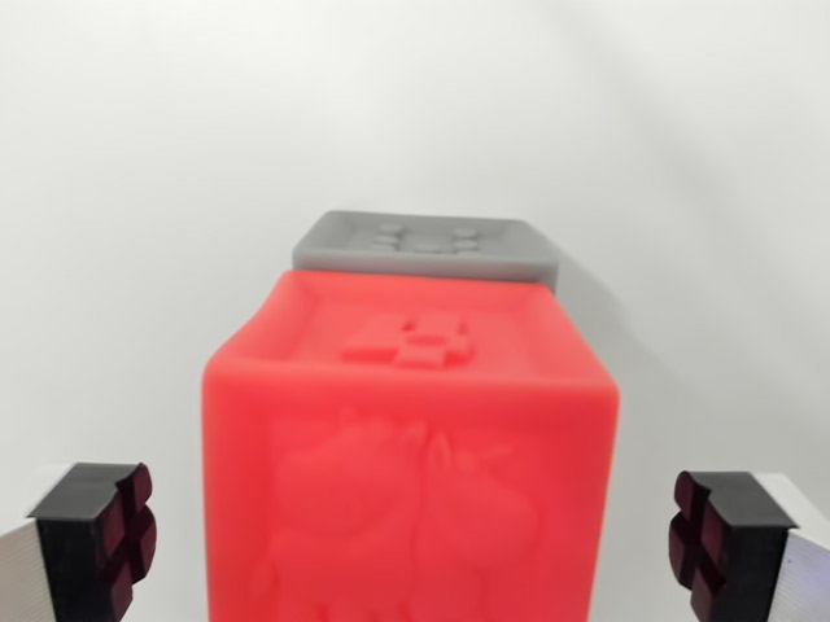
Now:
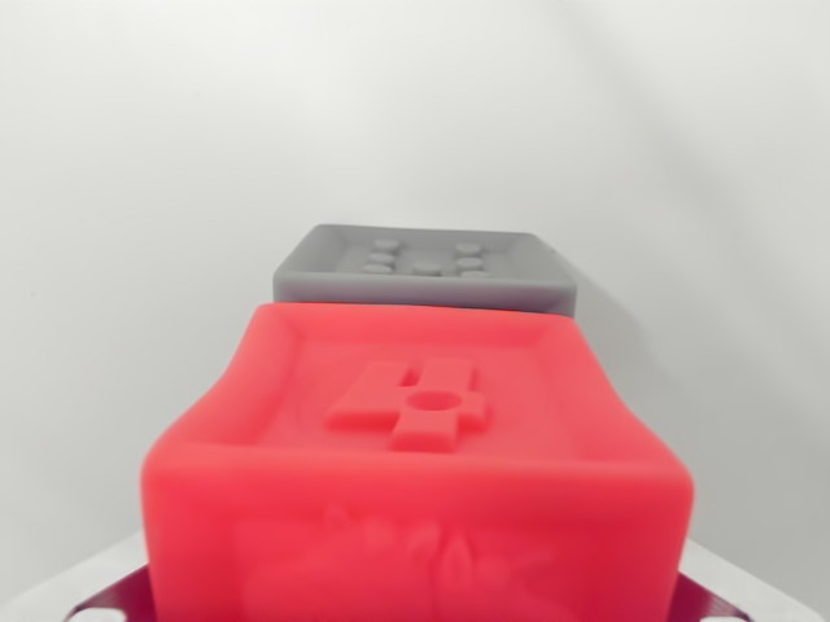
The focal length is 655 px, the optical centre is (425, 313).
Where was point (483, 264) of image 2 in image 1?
[477, 246]
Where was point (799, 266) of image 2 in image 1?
[767, 251]
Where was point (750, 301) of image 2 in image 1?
[722, 283]
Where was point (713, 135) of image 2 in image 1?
[688, 131]
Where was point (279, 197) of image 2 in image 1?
[293, 186]
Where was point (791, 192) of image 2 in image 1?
[759, 184]
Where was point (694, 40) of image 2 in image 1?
[670, 45]
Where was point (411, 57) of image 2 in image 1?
[414, 59]
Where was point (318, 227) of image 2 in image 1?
[328, 213]
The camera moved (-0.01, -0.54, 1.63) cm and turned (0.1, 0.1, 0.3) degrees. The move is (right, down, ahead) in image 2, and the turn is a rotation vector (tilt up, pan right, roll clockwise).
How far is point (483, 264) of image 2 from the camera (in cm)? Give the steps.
Match in image 1: (477, 246)
Lens distortion: small
With the camera's turn undone = (477, 246) rotated by (-0.1, -0.1, -0.3) degrees = (475, 247)
Disparity in y = 247 - 264 = -17 px
Pixels from centre = 247 - 313 = -66 px
Depth = (focal length * move down - pixels from centre * move ahead) / disparity = (655 * (-0.54) - (-66) * 1.63) / (-17) = (-353.7 - (-107.58)) / (-17) = -246.12 / (-17) = 14.5 cm
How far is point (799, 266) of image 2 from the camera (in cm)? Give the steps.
Match in image 1: (767, 251)
Lens distortion: small
With the camera's turn undone = (767, 251) rotated by (-0.1, -0.1, -0.3) degrees = (765, 250)
Disparity in x = 765 - 799 = -34 px
Pixels from centre = 765 - 425 = 340 px
Depth = (focal length * move right - pixels from centre * move ahead) / disparity = (655 * (-0.01) - 340 * 1.63) / (-34) = (-6.55 - 554.2) / (-34) = -560.75 / (-34) = 16.5 cm
